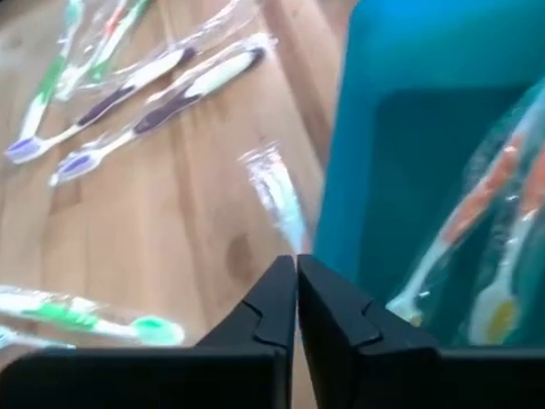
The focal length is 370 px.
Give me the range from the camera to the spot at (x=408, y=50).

About 20.9 centimetres from the camera.

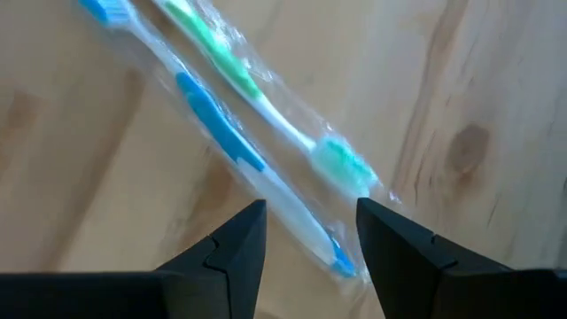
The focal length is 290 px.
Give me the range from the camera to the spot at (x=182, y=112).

About 12.7 centimetres from the camera.

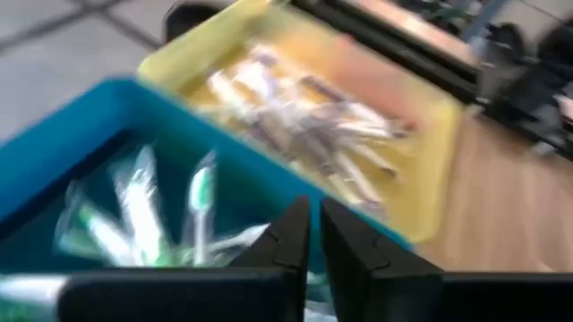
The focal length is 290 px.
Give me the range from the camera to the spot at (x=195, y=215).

About 20.1 centimetres from the camera.

